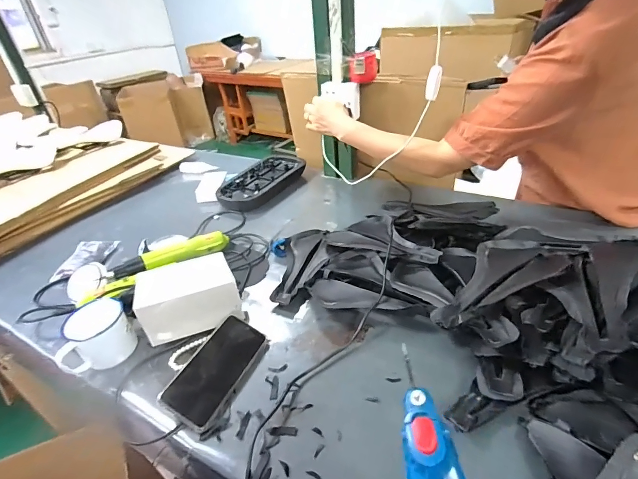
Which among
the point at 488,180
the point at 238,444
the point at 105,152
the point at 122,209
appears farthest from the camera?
the point at 488,180

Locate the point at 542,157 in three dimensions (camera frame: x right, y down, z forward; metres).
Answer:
(0.491, -0.181, 0.781)

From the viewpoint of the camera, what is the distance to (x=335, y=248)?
29.07 inches

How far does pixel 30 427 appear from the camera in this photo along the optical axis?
155.8cm

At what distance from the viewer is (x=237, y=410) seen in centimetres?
49.4

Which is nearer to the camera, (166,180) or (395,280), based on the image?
(395,280)

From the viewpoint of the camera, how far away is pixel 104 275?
0.694 meters

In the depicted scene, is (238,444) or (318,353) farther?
(318,353)

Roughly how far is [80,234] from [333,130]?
75.9 centimetres

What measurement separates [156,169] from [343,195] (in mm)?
616

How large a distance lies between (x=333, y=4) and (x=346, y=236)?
1.723 ft

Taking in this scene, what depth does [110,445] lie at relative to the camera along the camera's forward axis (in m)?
0.875

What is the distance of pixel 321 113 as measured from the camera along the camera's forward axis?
804mm

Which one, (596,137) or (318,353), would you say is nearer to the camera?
(318,353)

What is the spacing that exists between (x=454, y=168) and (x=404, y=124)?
290 mm

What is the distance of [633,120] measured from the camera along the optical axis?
0.698 m

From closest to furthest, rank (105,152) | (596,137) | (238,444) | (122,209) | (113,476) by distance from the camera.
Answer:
(238,444) < (596,137) < (113,476) < (122,209) < (105,152)

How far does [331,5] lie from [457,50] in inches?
74.69

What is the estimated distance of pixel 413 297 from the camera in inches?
22.85

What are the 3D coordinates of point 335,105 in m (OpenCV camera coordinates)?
(0.037, -0.299, 0.791)

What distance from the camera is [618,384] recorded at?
0.403 m

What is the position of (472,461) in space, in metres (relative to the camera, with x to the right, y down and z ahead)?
(0.181, 0.261, 0.418)

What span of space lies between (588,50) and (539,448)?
559mm
